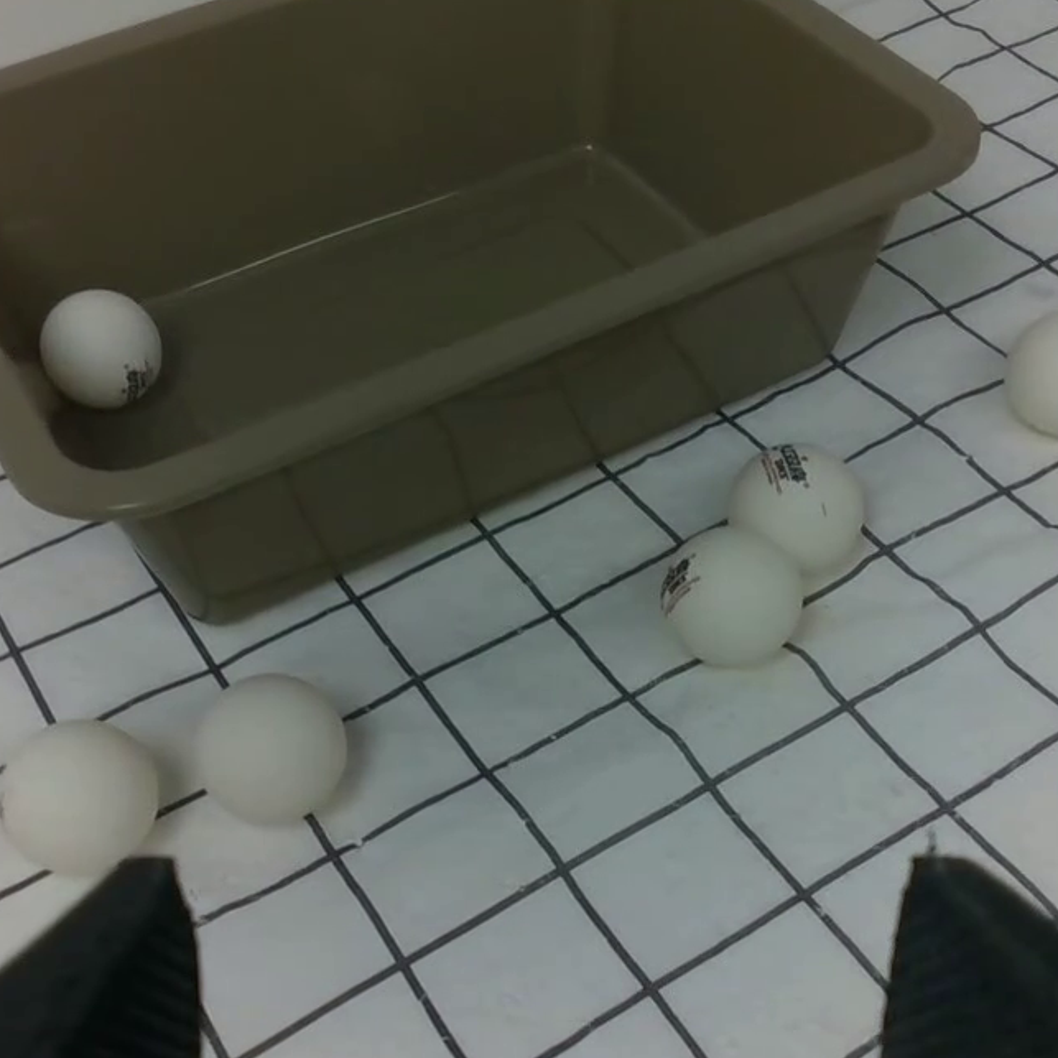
Would a 3 in slot accommodate the table tennis ball at (97,346) widthwise?
Answer:
yep
